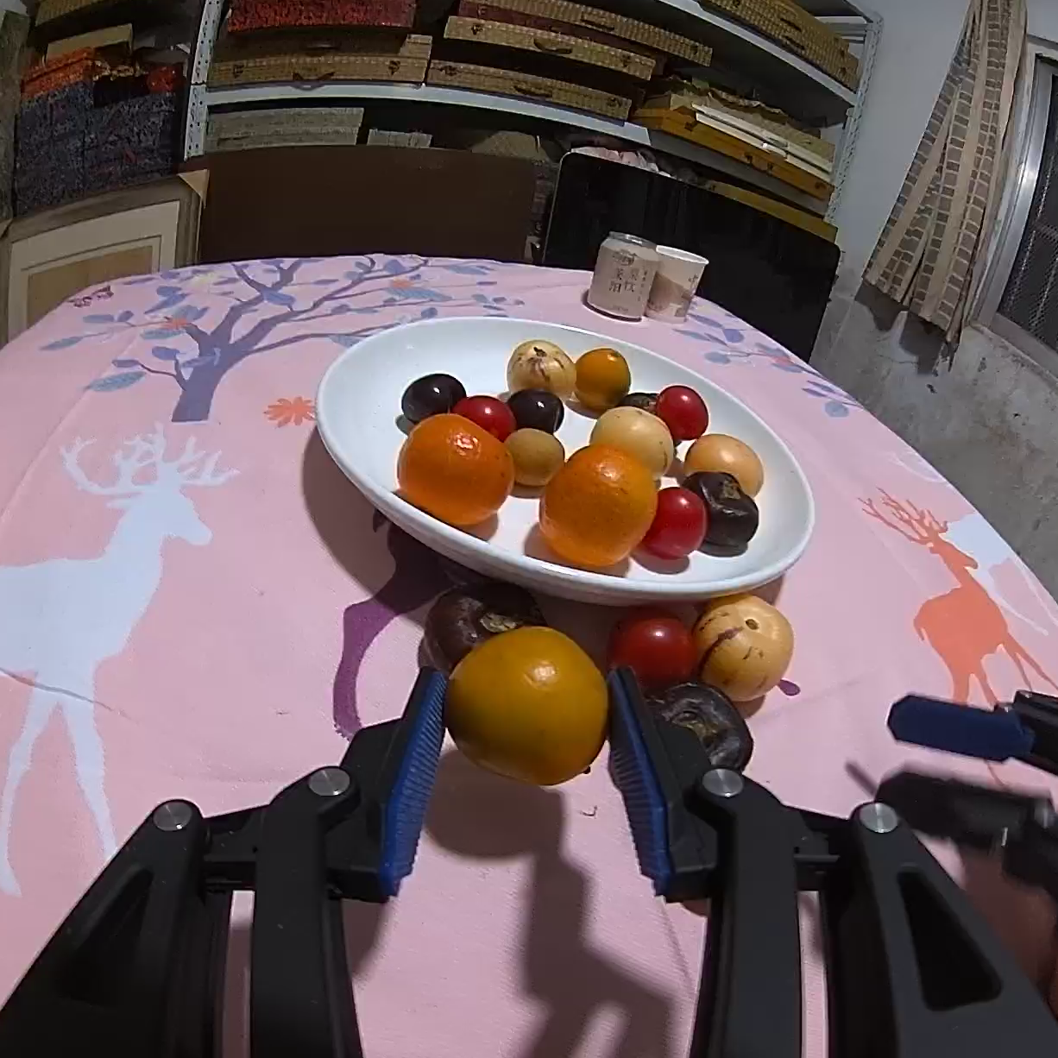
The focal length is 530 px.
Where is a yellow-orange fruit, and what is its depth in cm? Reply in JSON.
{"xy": [528, 705], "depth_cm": 10.6}
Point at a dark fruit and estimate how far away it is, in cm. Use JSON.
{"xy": [476, 623], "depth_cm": 16.7}
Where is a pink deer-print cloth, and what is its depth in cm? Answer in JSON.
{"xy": [101, 588], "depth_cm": 15.8}
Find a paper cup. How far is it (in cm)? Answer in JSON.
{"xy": [679, 282], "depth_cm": 52.3}
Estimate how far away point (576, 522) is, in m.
0.188
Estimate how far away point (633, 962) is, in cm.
11.0
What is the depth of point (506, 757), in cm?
10.8
